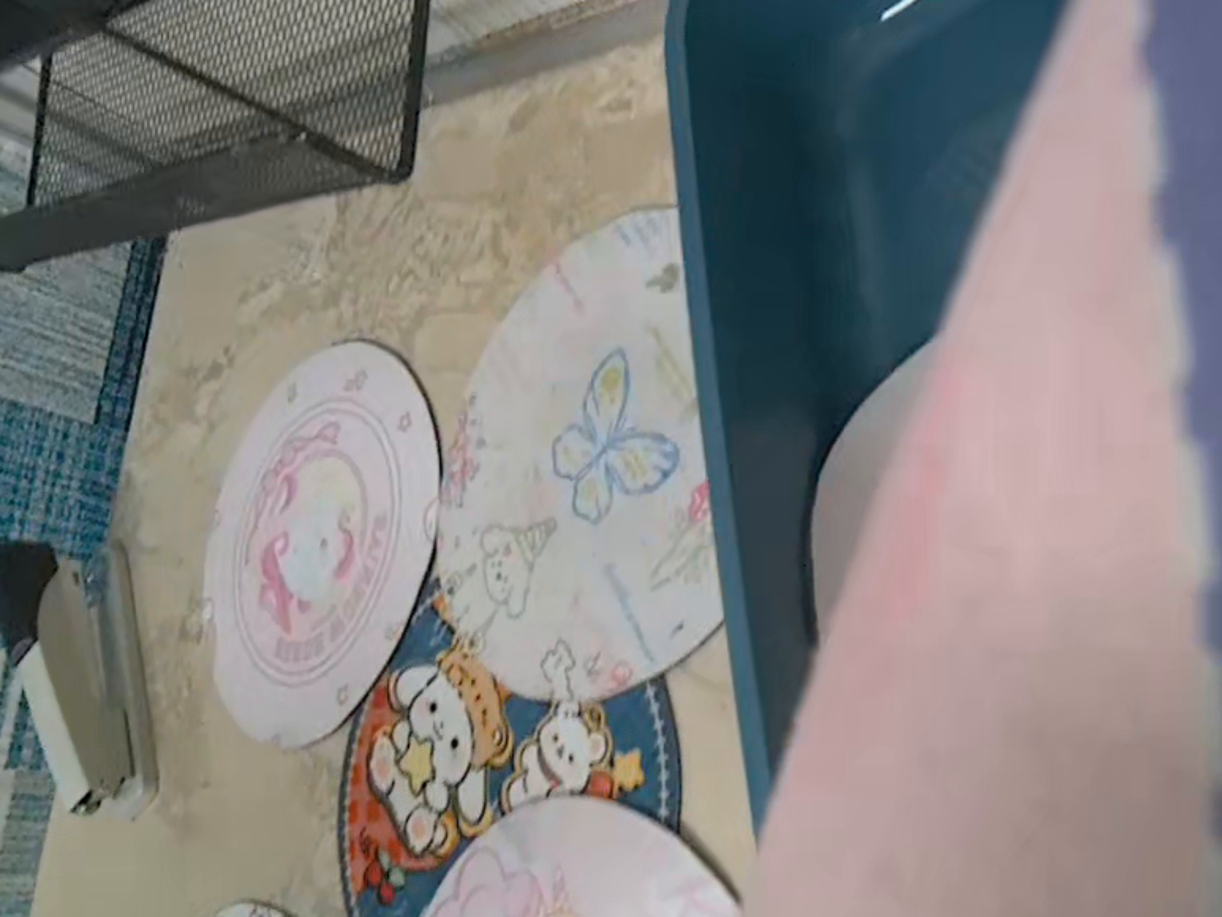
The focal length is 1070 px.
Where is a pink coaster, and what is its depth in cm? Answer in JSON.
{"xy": [326, 500], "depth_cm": 50.4}
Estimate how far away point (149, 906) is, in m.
0.539
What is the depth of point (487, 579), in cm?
42.7
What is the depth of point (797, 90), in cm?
35.5
